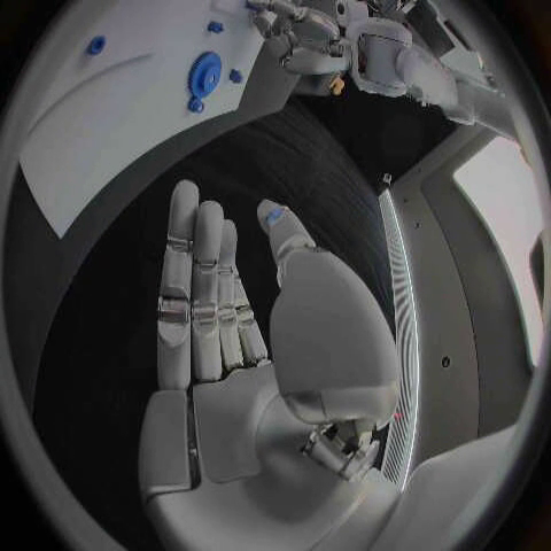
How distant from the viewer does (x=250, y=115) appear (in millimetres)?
374

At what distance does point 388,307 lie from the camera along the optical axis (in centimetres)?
136.9

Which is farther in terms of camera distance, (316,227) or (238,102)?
(316,227)

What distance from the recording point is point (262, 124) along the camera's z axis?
113.3 centimetres

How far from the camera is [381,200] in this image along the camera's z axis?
88.72 inches

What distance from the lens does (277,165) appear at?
3.398 feet

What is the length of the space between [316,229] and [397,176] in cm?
236.8

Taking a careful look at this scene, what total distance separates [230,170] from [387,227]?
7.605 feet

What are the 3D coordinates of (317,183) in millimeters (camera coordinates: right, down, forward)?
(414, -656, 1249)

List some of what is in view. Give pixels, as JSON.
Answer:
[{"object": "board", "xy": [103, 127]}]

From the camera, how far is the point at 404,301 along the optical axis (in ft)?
4.449

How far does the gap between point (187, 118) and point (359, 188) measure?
7.542 ft

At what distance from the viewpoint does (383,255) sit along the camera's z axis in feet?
5.400

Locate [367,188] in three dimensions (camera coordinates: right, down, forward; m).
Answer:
(1.605, -1.146, 2.116)

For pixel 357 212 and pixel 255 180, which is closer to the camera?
pixel 255 180

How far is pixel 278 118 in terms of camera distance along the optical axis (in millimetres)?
1312

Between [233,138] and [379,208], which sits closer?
[233,138]

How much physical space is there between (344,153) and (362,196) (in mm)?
755
